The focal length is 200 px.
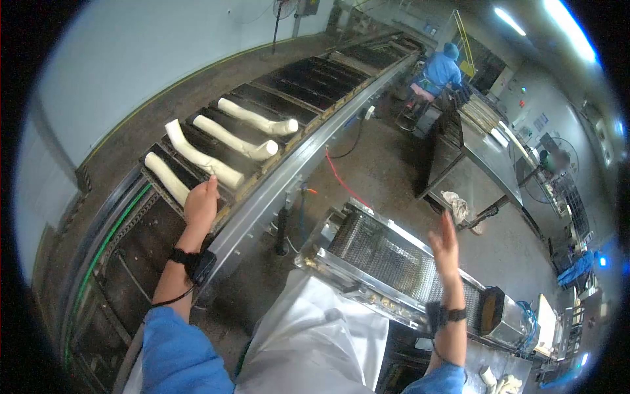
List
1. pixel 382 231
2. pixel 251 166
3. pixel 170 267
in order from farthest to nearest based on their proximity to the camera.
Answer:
pixel 382 231 > pixel 251 166 > pixel 170 267

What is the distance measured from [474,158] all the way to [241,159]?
1.457 metres

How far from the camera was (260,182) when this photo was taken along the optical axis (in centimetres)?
53.0

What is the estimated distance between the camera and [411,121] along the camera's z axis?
2.261 meters

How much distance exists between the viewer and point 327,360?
12.19 inches

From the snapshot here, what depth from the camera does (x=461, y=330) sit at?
280mm

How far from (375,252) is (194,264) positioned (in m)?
0.485

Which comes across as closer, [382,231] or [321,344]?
[321,344]

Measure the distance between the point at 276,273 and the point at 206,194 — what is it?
102.8cm

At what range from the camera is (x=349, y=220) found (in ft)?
2.026

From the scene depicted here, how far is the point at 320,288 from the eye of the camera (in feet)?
2.091

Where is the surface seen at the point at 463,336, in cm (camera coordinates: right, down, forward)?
(28.8, 27.0, 27.1)

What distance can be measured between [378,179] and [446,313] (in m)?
1.533

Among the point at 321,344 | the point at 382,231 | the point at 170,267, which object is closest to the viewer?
the point at 170,267

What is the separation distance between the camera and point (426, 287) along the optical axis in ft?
1.797

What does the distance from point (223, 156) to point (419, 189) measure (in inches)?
63.54

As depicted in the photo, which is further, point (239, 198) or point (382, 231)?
point (382, 231)

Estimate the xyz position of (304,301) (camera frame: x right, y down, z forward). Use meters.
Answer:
(-0.055, 0.286, 0.553)

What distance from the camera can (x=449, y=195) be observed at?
1.669 metres

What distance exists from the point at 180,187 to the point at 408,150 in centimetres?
206.1

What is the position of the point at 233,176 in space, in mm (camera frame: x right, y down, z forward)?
(-238, -75, 499)

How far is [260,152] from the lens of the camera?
528 millimetres
